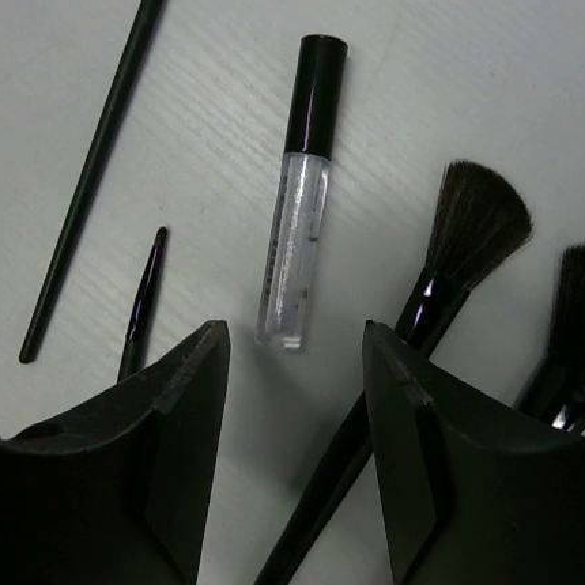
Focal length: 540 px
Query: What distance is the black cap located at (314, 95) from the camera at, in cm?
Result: 15.0
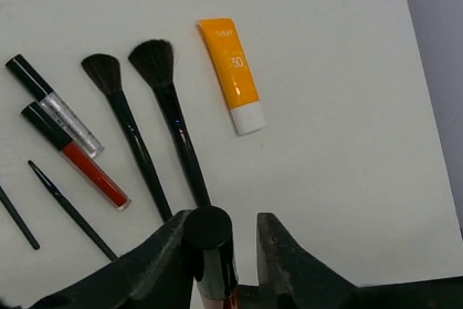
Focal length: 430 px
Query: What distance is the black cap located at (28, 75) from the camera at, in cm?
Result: 30.4
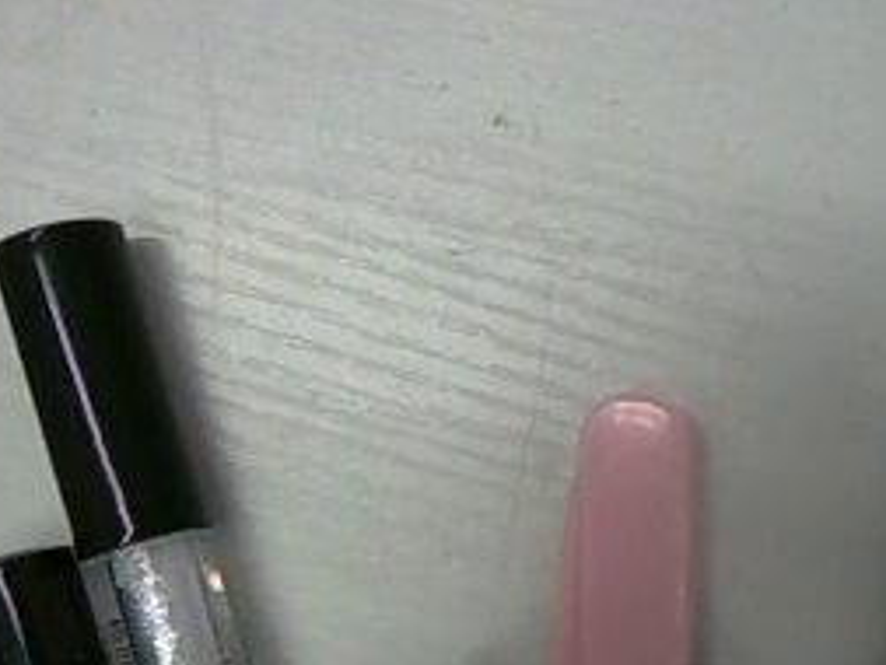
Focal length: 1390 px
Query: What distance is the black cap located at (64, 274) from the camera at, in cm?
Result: 14.0
